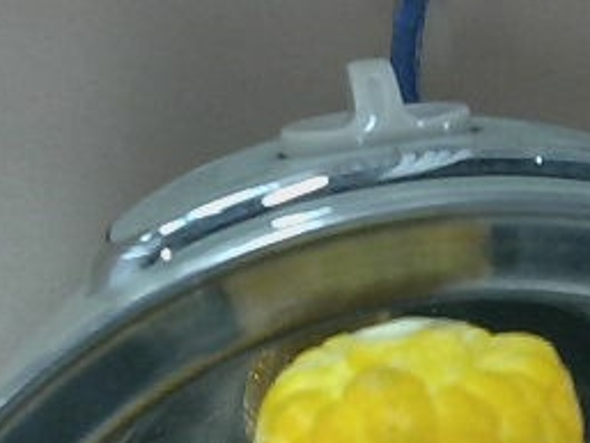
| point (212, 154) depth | 299 mm |
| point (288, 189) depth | 177 mm |
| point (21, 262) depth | 301 mm |
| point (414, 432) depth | 126 mm |
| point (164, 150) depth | 299 mm |
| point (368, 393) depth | 130 mm |
